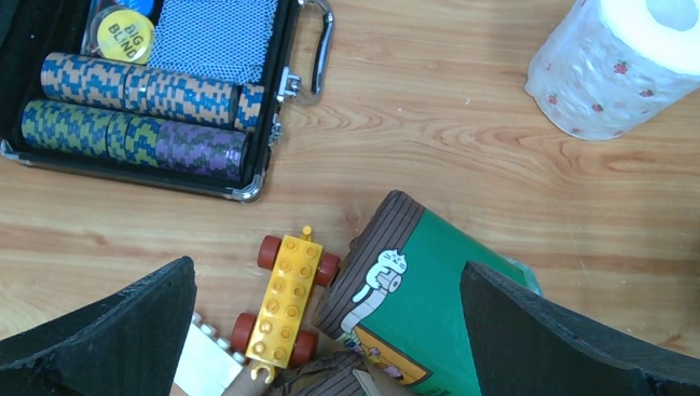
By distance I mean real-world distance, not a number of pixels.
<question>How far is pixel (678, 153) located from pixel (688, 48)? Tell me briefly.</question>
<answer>The Euclidean distance from pixel (678, 153) to pixel (688, 48) measures 5.7 inches.</answer>
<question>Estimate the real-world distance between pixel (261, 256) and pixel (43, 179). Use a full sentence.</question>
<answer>The direct distance between pixel (261, 256) and pixel (43, 179) works out to 7.9 inches.</answer>
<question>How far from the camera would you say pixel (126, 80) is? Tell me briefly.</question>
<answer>The camera sees pixel (126, 80) at a depth of 14.5 inches.</answer>
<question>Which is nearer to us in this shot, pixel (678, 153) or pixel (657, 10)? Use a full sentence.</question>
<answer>Weighing pixel (678, 153) against pixel (657, 10) for camera distance, the nearer is pixel (657, 10).</answer>
